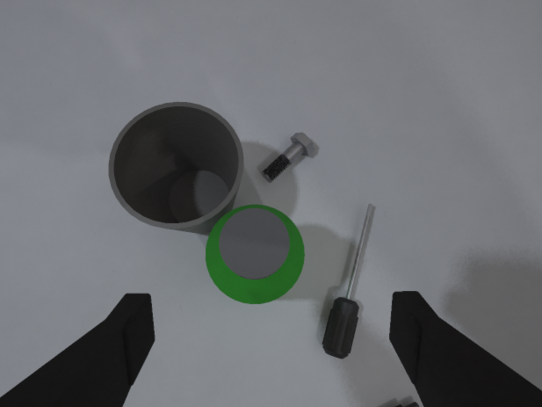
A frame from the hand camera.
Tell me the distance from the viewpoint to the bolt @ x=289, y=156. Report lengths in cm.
28.8 cm
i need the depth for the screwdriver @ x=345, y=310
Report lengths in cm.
25.8 cm
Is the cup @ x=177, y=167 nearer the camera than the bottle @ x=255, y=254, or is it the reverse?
The bottle
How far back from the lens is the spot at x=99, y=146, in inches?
11.8 in
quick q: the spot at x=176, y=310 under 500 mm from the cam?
Yes
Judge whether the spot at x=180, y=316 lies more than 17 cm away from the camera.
Yes
